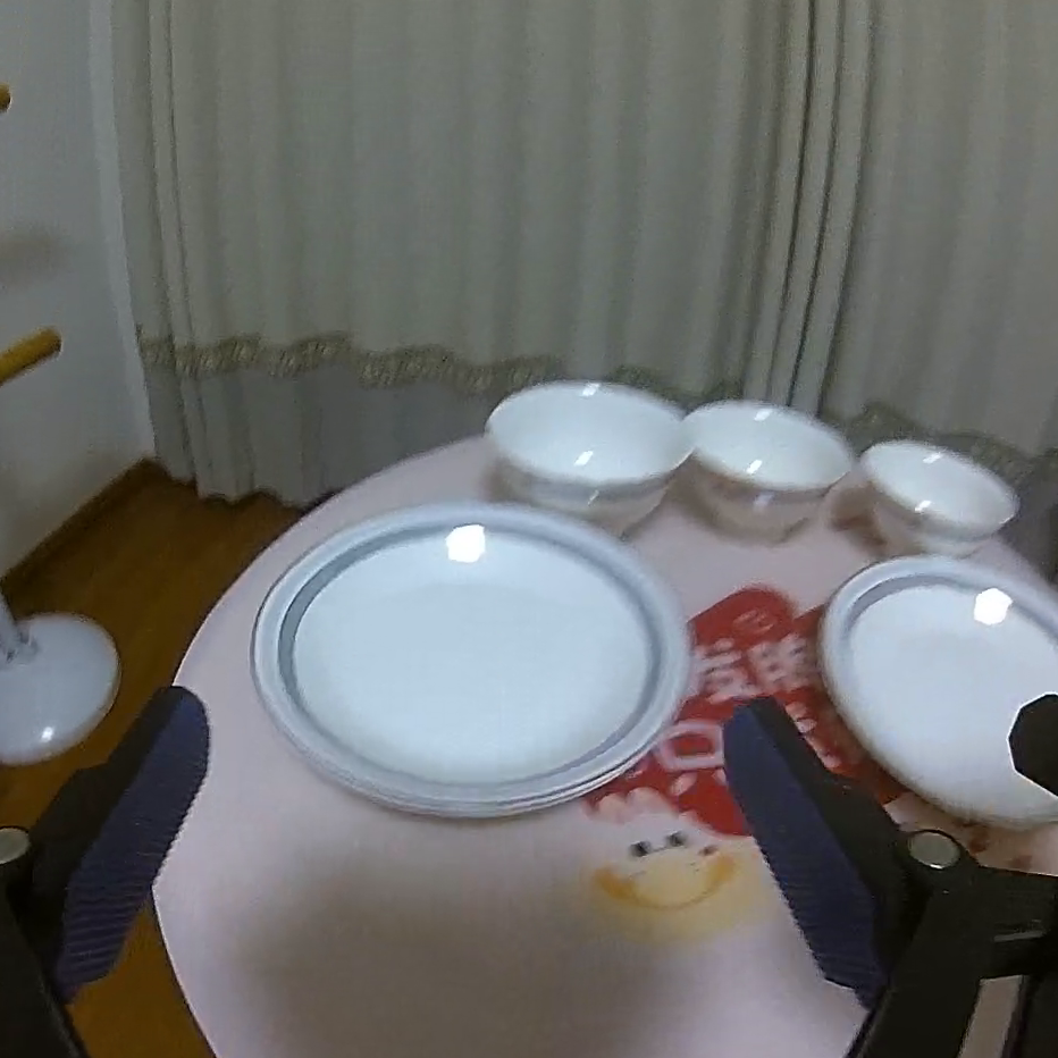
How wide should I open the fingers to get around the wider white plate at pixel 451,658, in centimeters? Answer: Something like 21 cm.
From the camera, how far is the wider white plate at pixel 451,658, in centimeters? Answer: About 36 cm from the camera.
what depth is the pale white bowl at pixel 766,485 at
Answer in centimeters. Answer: 39 cm, roughly.
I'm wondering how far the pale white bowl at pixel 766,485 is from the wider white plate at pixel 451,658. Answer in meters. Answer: About 0.21 m apart.
